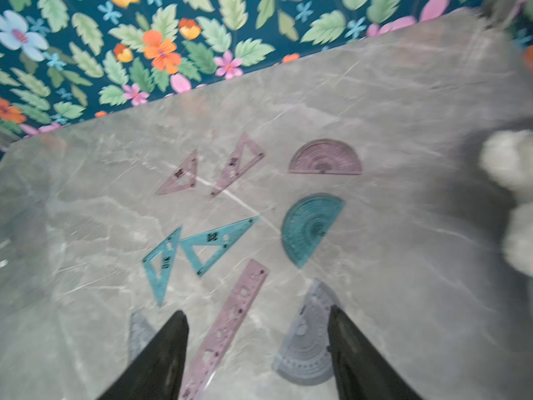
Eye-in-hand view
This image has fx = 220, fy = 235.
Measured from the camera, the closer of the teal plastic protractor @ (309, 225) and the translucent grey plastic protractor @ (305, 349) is the translucent grey plastic protractor.
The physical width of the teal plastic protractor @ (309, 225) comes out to 56 mm.
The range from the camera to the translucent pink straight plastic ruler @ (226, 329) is 267 mm.
